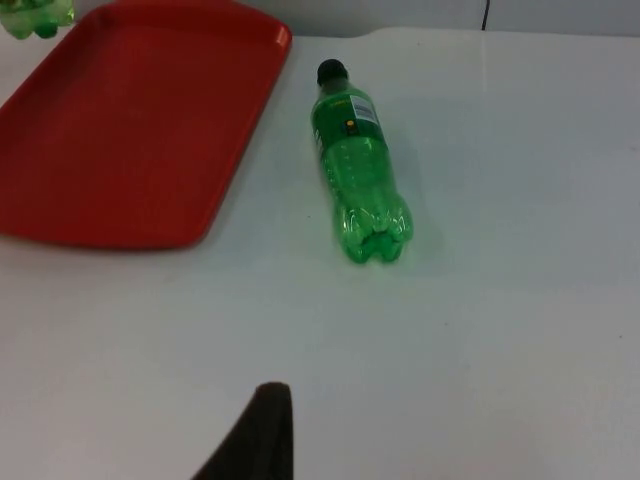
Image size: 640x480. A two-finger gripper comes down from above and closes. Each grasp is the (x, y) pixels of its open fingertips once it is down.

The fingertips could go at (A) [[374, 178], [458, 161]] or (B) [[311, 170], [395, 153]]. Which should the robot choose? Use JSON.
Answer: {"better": "B", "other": "finger_hits_object"}

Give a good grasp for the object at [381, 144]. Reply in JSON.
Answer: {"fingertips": [[311, 176], [401, 163]]}

